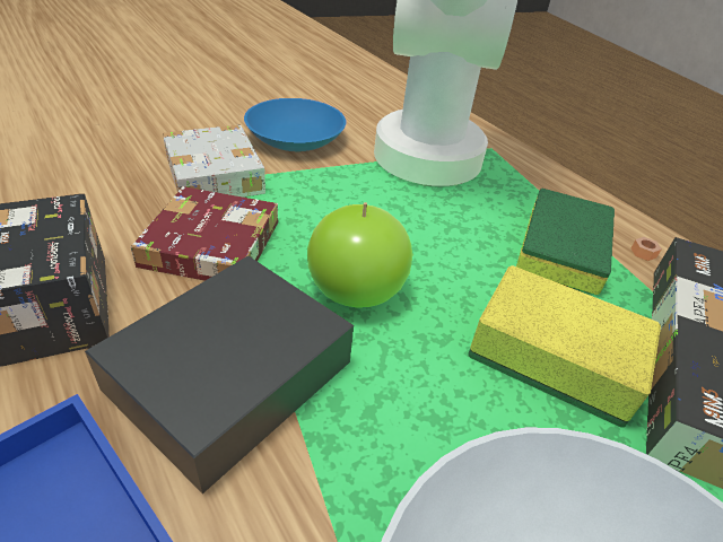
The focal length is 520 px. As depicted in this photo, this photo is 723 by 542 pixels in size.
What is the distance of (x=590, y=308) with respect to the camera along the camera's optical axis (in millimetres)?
344

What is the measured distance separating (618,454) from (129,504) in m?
0.238

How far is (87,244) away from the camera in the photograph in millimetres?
326

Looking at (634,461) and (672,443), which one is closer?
(634,461)

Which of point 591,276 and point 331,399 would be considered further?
point 591,276

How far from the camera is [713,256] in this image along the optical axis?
0.398 metres

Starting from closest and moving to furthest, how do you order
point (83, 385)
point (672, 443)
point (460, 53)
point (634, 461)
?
point (634, 461) < point (672, 443) < point (83, 385) < point (460, 53)

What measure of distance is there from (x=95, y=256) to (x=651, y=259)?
1.456 ft

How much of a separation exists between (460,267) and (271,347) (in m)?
0.190

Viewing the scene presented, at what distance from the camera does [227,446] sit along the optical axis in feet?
0.866

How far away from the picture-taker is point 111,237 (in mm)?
417

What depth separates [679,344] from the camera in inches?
12.73

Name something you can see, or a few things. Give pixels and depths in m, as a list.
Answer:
- box [215, 160]: 0.464 m
- sponge [568, 241]: 0.423 m
- nut [645, 248]: 0.449 m

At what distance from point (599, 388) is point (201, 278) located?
27.9 cm

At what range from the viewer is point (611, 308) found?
1.136ft

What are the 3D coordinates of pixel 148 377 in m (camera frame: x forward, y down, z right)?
(0.275, 0.056, -0.113)

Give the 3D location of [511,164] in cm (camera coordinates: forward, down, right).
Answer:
(56.7, -11.7, 16.3)

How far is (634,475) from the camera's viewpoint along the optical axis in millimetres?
242
